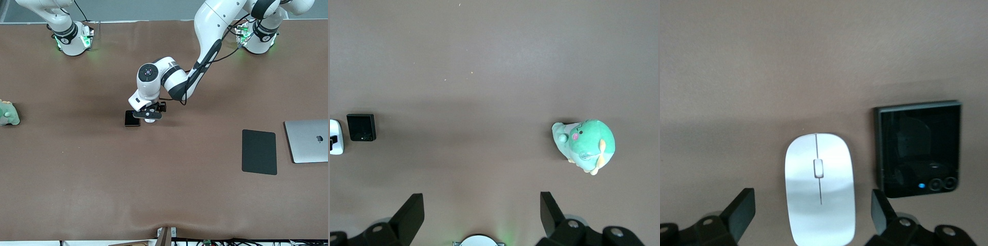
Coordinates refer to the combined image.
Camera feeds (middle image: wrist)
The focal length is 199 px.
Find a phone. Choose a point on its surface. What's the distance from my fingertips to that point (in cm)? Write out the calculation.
Where the fingertips would meet: pixel (482, 195), depth ≈ 16.4 cm
Phone: pixel (361, 127), depth ≈ 58.7 cm
Ahead = object depth - fingertip depth = 58.7 - 16.4 = 42.3 cm
Right of the fingertips ≈ -38.9 cm
Down from the fingertips ≈ -4.9 cm
Total distance = √(ahead² + right² + down²) = √(42.3² + (-38.9)² + (-4.9)²) = 57.7 cm
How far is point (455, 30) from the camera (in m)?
0.546
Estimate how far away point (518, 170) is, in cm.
64.7
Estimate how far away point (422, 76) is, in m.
0.573
